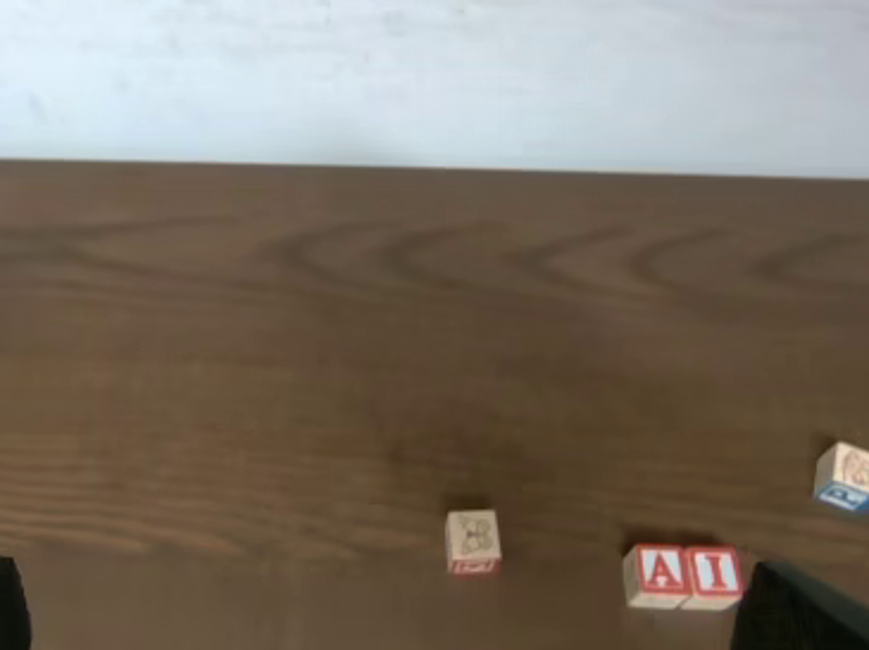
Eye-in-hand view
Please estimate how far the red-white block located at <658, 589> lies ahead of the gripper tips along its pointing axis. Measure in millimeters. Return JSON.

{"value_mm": 274}

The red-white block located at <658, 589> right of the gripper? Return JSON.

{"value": true}

